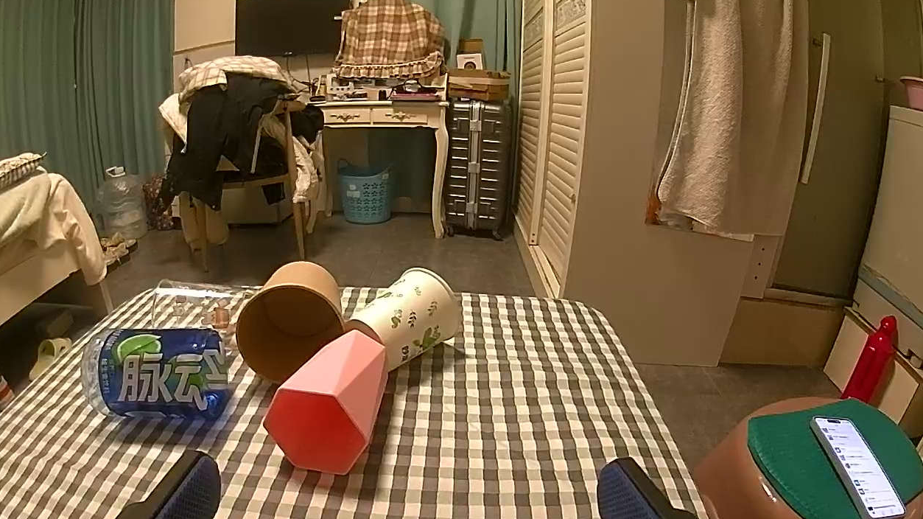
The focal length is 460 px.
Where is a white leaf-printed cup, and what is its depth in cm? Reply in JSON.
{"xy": [415, 314], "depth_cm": 36.3}
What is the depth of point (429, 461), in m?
0.284
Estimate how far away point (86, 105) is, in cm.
255.3
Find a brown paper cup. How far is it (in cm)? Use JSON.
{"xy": [290, 321], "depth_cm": 37.9}
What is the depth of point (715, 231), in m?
1.043
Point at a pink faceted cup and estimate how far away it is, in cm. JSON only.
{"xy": [331, 410], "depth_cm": 25.3}
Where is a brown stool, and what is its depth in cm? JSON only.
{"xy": [745, 488], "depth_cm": 32.5}
